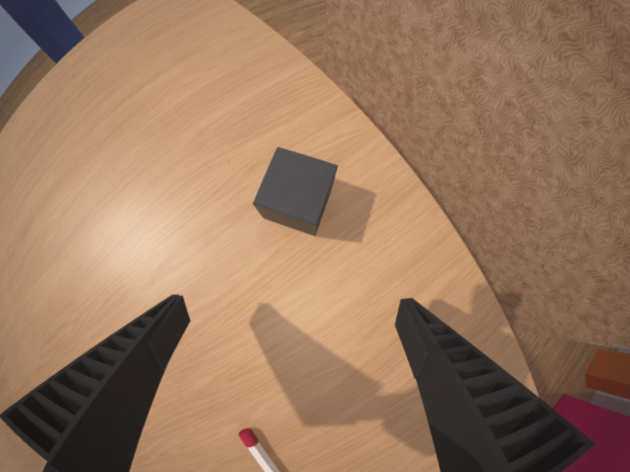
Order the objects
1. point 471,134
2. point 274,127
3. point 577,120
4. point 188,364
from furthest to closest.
point 471,134 > point 577,120 > point 274,127 > point 188,364

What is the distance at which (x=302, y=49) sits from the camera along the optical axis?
3.868 feet

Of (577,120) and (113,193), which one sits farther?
(577,120)

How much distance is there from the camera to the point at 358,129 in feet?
0.575

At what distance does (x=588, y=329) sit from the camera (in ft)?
0.995

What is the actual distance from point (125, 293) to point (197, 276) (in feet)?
0.213

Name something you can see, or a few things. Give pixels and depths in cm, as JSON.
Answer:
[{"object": "cube", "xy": [295, 190], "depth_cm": 13.0}]

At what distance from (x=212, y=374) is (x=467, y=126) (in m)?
0.537

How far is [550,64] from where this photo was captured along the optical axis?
18.5 cm

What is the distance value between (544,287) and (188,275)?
0.657m

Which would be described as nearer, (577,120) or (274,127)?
(274,127)

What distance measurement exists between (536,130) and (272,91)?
0.389m

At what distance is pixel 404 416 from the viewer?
143mm

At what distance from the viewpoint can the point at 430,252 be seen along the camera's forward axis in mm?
162

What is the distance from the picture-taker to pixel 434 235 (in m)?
0.164

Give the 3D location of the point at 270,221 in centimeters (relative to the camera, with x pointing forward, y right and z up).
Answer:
(16.2, -2.8, 0.9)

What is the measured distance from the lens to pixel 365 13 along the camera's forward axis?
0.403m

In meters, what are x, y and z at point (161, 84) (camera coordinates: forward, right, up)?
(0.182, -0.141, 0.140)
